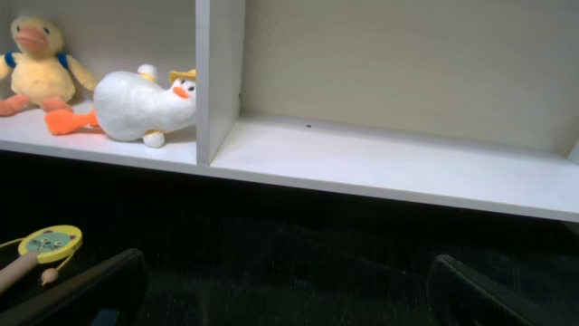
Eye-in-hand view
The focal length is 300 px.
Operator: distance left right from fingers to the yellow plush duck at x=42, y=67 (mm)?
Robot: Left 316 mm
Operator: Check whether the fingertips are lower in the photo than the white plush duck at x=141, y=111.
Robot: Yes
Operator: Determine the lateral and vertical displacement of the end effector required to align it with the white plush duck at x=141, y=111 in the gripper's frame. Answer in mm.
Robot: Left 164 mm, down 27 mm
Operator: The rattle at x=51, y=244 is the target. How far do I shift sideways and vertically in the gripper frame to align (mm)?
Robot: Left 251 mm, down 145 mm
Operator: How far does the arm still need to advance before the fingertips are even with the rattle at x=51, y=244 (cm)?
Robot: 15.4 cm
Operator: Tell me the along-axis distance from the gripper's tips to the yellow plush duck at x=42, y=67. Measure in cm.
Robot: 30.8 cm
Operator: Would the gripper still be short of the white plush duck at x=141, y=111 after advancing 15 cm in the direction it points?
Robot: Yes
